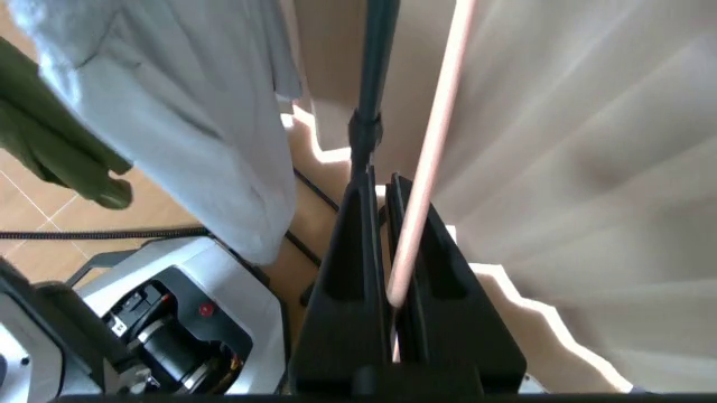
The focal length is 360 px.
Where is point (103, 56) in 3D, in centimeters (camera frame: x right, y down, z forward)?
(-15.3, -8.9, 21.7)

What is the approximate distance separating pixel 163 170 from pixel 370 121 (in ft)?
0.589

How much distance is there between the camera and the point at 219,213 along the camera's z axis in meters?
0.424

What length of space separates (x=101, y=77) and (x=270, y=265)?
2.829 ft

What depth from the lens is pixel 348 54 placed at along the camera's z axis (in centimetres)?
70.8

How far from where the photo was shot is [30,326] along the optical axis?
33.6 cm

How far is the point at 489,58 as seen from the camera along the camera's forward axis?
1.716ft

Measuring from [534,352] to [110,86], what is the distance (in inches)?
44.68

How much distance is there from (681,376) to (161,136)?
110.3 centimetres

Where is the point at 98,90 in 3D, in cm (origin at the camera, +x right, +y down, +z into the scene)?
(-16.0, -7.0, 22.2)

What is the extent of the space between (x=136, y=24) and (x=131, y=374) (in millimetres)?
362

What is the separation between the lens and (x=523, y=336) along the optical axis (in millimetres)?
1026

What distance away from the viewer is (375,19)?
0.699ft

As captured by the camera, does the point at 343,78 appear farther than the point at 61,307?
Yes

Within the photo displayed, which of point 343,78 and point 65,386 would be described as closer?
point 65,386

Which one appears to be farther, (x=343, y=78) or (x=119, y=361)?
(x=343, y=78)

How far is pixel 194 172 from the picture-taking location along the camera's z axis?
1.100 ft

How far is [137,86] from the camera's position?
0.801 feet

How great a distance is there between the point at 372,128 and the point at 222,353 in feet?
2.176

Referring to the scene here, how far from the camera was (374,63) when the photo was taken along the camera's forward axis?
24.7 centimetres

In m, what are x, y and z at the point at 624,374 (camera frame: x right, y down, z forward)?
(0.736, 0.472, 0.992)
